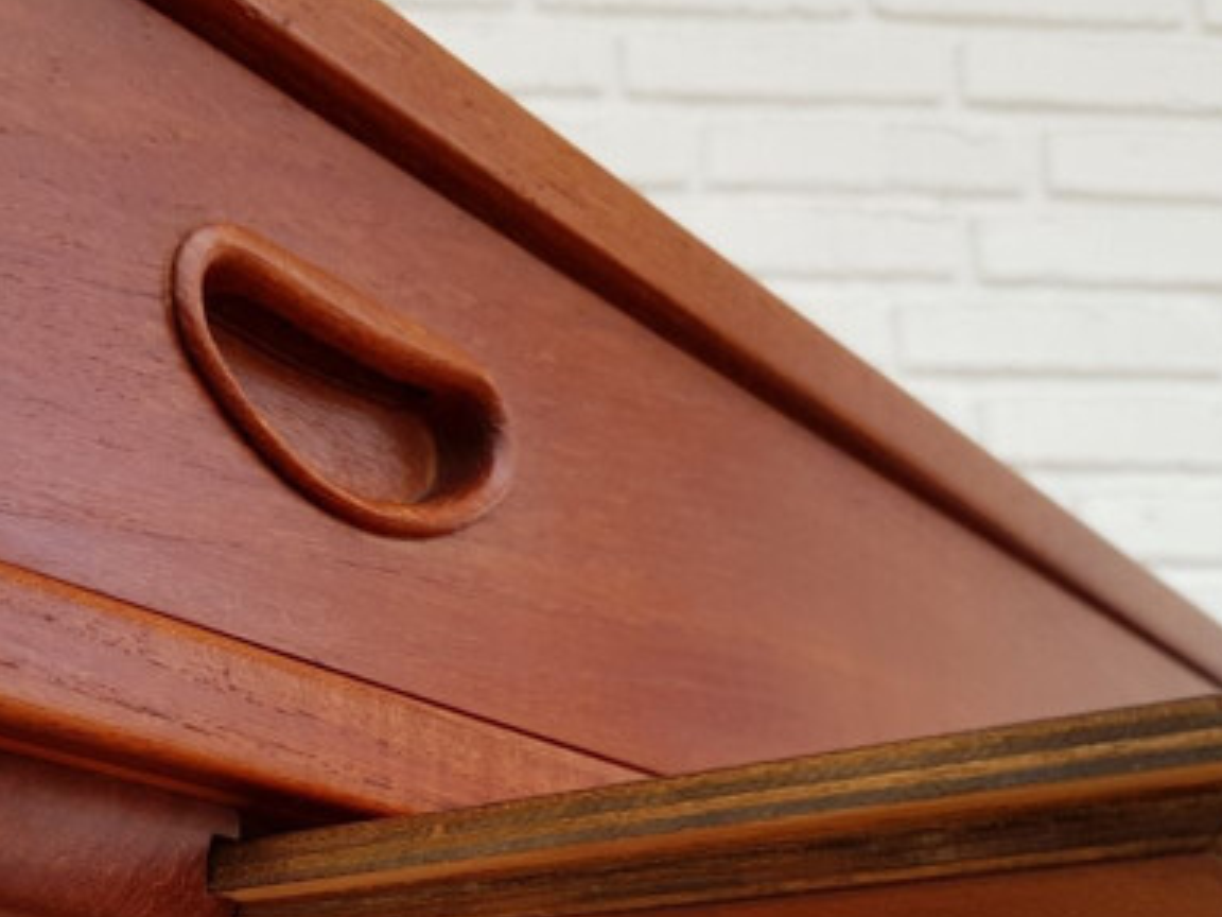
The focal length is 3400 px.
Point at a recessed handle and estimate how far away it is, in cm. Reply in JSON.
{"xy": [342, 386], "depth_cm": 64.6}
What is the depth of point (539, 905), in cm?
56.3
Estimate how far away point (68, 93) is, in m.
0.58
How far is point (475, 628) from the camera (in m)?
0.64
